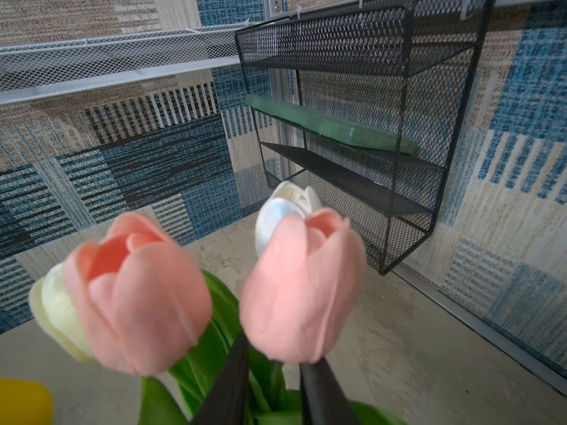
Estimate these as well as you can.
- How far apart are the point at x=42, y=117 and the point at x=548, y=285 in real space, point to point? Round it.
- About 78 cm
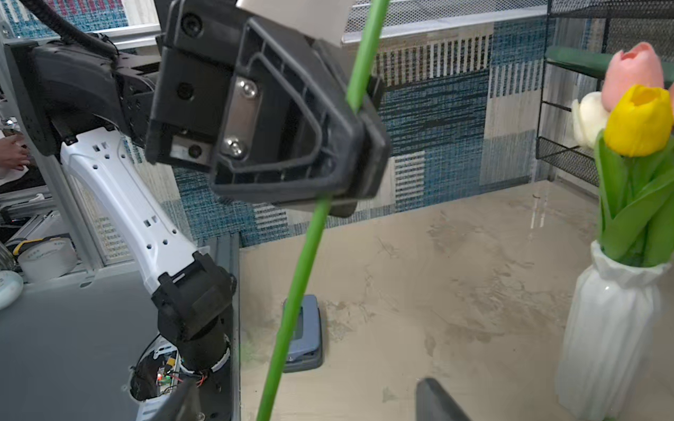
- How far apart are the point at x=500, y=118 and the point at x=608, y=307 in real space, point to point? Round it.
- About 57 cm
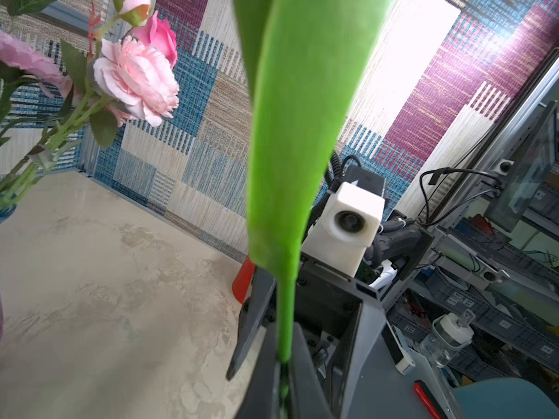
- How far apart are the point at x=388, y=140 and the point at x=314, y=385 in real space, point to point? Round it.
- About 67 cm
